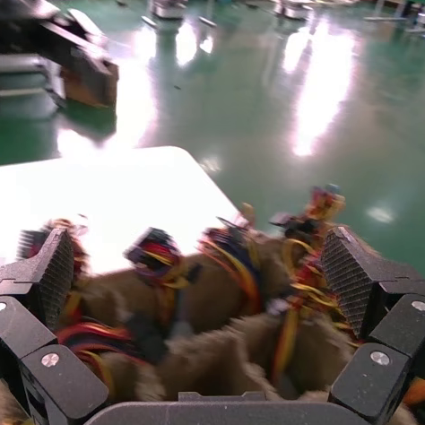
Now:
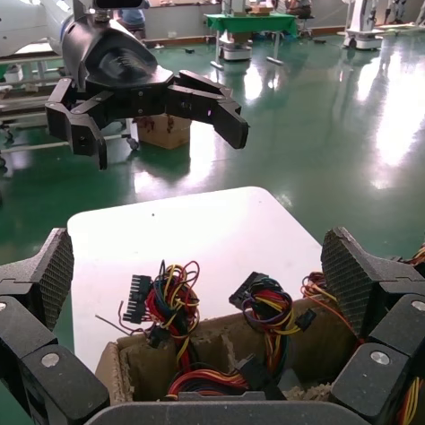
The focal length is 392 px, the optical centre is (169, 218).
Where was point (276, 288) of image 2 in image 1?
[165, 242]
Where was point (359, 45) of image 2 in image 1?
[289, 13]
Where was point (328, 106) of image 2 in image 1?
[256, 72]
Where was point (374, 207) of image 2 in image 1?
[291, 173]
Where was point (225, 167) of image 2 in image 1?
[155, 128]
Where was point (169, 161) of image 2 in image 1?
[94, 119]
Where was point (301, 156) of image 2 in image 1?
[228, 121]
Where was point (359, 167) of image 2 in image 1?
[281, 134]
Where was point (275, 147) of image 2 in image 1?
[204, 110]
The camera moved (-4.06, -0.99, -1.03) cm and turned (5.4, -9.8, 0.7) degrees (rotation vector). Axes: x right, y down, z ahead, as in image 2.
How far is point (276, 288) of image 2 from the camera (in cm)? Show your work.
Match in image 1: (165, 242)
Lens distortion: small
With the camera's turn undone = (165, 242) rotated by (-5.4, 9.8, -0.7) degrees = (233, 280)
Parallax in x = 233 - 276 = -43 px
Pixels from centre = 233 - 169 = 64 px
Depth = (focal length · move right - pixels from centre · move ahead) / parallax = (392 · (-4.06) - 64 · (-1.03)) / (-43) = (-1591.52 - (-65.92)) / (-43) = -1525.6 / (-43) = 35.5 cm
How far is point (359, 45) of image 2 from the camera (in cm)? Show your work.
Match in image 1: (289, 13)
Lens distortion: small
With the camera's turn undone = (289, 13) rotated by (-5.4, 9.8, -0.7) degrees = (357, 44)
Parallax in x = 357 - 359 = -2 px, too small to triangulate
Estimated depth ≈ 570.4 cm
